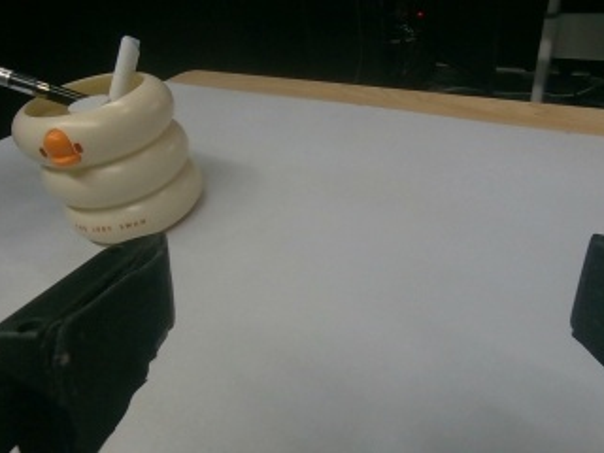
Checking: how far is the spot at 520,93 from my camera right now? It's 169.1 centimeters away.
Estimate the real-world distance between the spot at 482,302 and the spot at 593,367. About 5.6 centimeters, straight-line.
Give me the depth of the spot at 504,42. Its depth is about 157.6 centimeters.
